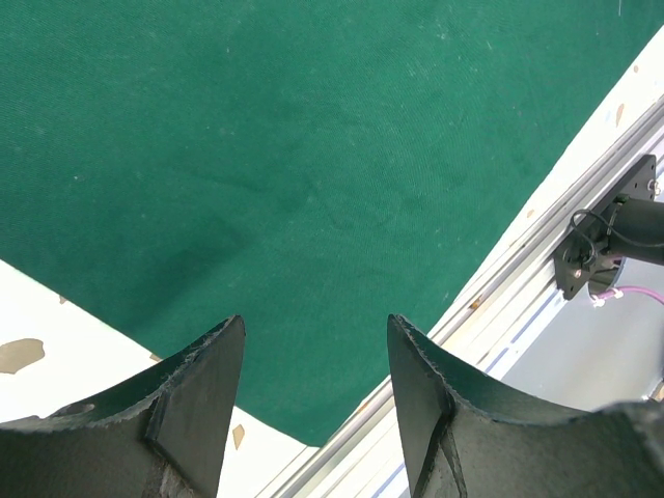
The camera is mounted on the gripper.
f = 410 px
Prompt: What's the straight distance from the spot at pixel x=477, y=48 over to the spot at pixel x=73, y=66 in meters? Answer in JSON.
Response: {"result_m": 0.230}

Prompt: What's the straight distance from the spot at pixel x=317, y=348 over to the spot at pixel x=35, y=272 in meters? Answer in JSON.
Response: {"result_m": 0.150}

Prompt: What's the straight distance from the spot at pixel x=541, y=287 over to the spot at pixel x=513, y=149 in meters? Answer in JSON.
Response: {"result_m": 0.163}

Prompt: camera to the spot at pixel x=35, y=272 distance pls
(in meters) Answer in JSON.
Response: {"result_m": 0.156}

